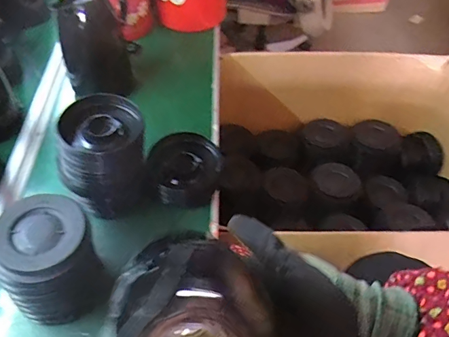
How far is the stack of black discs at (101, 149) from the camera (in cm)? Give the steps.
Edge pixels: (102, 93), (102, 218)
Actual size: about 19.5 cm
Size in pixels = 218 - 93 = 125 px
Focal length: about 410 px
Depth = focal length * actual size / size in pixels = 410 * 19.5 / 125 = 64.0 cm
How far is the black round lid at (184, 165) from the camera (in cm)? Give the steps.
Edge pixels: (146, 163), (222, 163)
Actual size: about 12.8 cm
Size in pixels = 222 - 146 = 76 px
Depth = focal length * actual size / size in pixels = 410 * 12.8 / 76 = 69.1 cm
